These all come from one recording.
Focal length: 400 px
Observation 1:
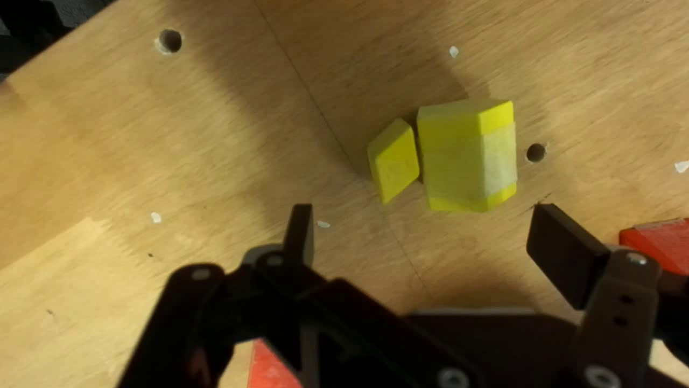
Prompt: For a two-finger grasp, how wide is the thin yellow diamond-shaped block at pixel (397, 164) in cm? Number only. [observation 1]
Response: 2.2

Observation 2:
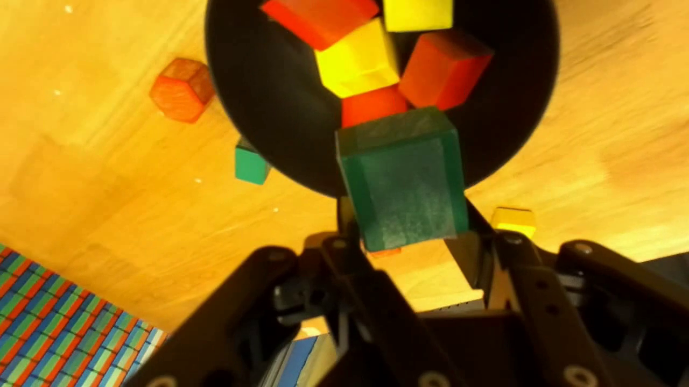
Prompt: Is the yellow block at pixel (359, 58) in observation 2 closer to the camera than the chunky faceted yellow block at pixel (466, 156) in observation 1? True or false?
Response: false

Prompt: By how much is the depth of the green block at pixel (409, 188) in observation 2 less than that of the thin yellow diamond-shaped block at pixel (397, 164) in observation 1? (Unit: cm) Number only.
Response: 3.4

